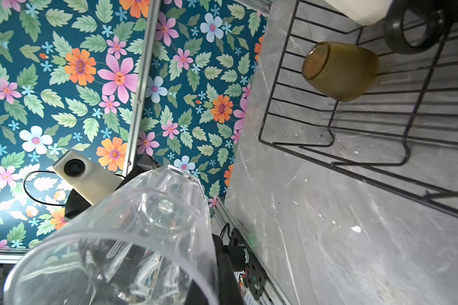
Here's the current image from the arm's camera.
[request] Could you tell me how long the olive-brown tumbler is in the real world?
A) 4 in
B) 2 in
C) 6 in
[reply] A)
